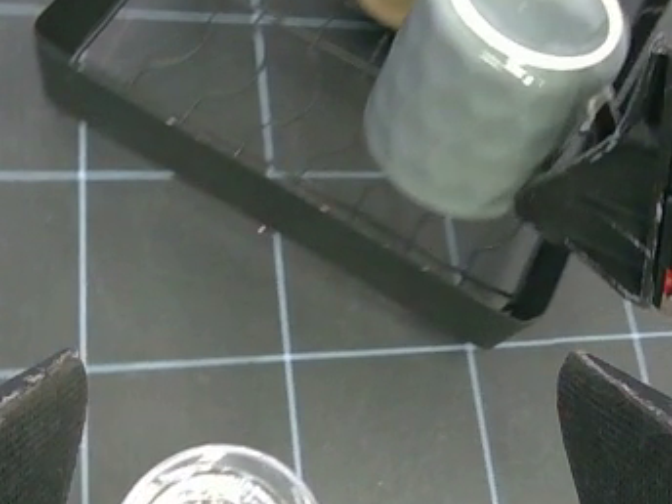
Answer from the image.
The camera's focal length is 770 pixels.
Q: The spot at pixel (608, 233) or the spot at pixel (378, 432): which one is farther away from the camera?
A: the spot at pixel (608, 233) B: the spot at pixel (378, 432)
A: B
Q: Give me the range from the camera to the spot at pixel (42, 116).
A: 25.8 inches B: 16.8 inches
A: B
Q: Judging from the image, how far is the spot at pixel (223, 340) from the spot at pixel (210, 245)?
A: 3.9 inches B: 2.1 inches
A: B
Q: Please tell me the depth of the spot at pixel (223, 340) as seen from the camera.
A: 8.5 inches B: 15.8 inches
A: B
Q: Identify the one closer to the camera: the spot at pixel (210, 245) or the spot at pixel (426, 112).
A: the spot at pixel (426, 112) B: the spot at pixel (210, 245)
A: A
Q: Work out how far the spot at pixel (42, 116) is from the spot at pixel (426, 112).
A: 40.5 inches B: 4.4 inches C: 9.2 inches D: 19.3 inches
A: C
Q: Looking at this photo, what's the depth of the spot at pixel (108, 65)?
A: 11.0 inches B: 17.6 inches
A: B
